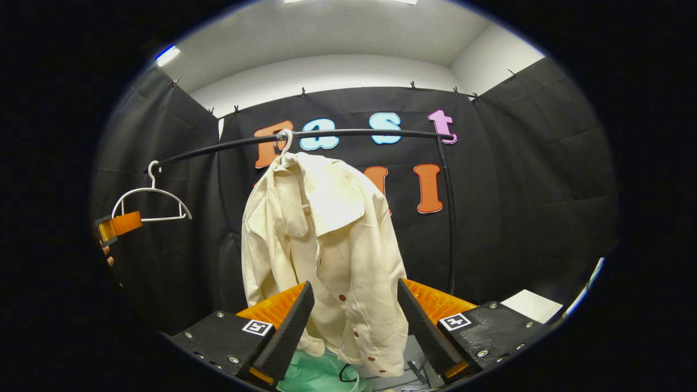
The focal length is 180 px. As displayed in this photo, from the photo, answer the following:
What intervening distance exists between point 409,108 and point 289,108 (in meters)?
0.880

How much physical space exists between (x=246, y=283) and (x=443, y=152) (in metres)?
0.684

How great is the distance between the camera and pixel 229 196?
41.74 inches

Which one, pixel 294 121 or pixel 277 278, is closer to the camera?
pixel 277 278

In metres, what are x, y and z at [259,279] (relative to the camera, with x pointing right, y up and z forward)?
(-0.214, -0.224, 0.339)

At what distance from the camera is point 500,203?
3.017 feet

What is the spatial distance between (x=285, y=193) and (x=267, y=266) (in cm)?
19.8

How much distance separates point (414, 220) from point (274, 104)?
55.33 inches

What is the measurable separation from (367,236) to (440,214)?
897 mm

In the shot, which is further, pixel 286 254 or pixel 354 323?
pixel 286 254

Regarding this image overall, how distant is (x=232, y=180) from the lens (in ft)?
3.531

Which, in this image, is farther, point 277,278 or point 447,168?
point 447,168

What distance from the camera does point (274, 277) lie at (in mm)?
329

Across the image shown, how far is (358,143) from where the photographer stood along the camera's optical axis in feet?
3.418

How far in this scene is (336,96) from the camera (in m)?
1.129

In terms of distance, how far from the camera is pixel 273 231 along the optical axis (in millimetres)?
347

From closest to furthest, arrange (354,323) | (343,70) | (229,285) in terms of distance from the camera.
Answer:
(354,323)
(229,285)
(343,70)

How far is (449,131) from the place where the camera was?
101.4 cm

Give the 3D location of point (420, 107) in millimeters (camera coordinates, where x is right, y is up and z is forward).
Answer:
(520, 737, 1067)

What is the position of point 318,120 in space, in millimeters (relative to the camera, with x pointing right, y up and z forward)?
(-205, 581, 1095)

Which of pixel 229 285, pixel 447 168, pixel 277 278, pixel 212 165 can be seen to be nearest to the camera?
pixel 277 278

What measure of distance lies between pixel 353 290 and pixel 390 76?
1.770 meters

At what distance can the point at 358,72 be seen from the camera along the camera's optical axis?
1260mm
